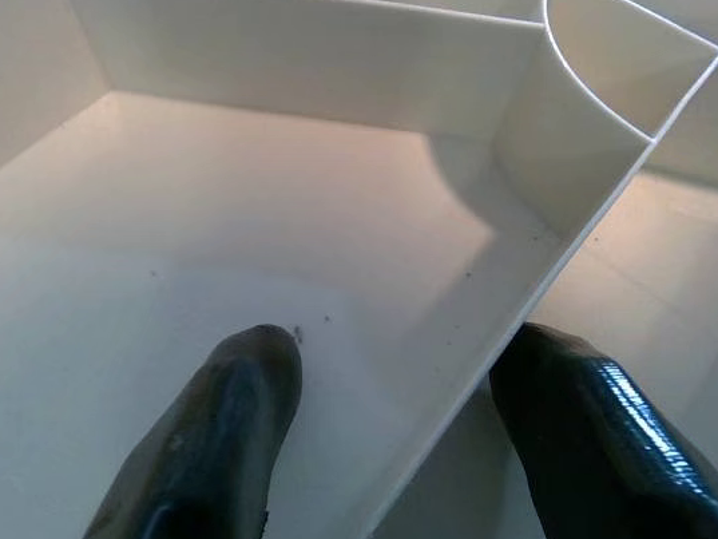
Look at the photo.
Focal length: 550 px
Operator: How far back is point [399, 99] relative to point [86, 345], as seen by the camera, in mm? Roughly is fine.
Robot: 28
Operator: Looking at this photo, what's the depth of point [427, 125], in mm? Roughly is fine.
Robot: 144
Operator: At what distance from the camera does point [149, 242] appear, in mm? Roughly is fine.
Robot: 127
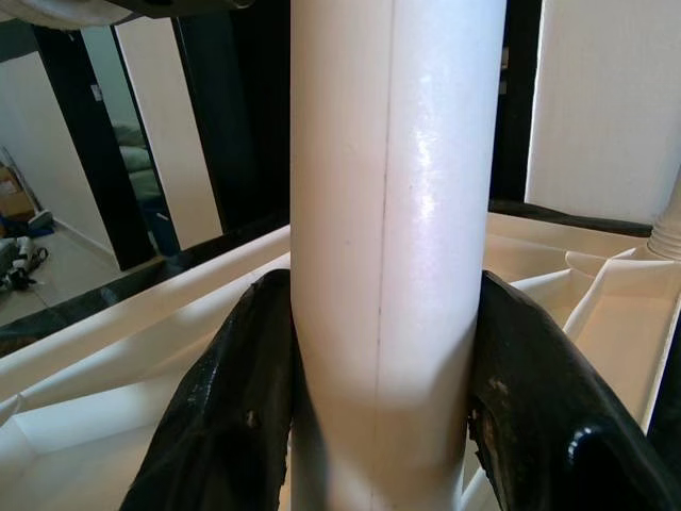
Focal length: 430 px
Operator: Looking at this photo, what's the depth of point [472, 266], in mm? Roughly is fine.
Robot: 71
Operator: At what distance from the camera does point [346, 374] appear, in mm? Roughly is fine.
Robot: 69
